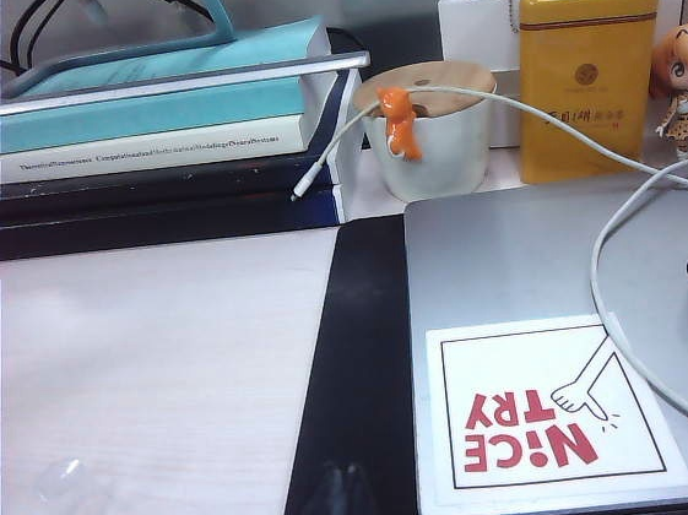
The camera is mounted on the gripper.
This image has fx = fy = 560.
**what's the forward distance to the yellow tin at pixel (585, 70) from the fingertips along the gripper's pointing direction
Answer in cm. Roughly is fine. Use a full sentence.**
The approach depth from the fingertips to the yellow tin at pixel (585, 70) is about 32 centimeters.

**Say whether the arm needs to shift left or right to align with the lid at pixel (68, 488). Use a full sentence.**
To grasp the lid at pixel (68, 488), the jaws have to slide left.

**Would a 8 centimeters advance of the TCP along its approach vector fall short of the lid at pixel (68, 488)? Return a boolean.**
True

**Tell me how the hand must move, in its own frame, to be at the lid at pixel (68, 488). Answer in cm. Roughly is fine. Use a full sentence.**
Using the gripper's own axes, the move from the fingertips to the lid at pixel (68, 488) is 15 centimeters to the left, 15 centimeters down and 10 centimeters forward.

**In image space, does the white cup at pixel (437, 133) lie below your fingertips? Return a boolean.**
False.

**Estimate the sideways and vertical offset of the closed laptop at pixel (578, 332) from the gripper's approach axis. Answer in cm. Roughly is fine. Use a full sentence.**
The alignment correction needed for the closed laptop at pixel (578, 332) in the end effector's frame is 9 centimeters to the right and 9 centimeters down.

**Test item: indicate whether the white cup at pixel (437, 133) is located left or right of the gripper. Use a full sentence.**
Relative to the gripper, the white cup at pixel (437, 133) is on the right.

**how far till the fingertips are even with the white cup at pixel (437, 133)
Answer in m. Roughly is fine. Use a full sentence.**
The approach-axis offset between the TCP and the white cup at pixel (437, 133) is 0.31 meters.

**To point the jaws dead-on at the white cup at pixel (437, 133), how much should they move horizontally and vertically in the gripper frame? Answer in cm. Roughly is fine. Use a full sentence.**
The alignment correction needed for the white cup at pixel (437, 133) in the gripper's frame is 3 centimeters to the right and 4 centimeters down.

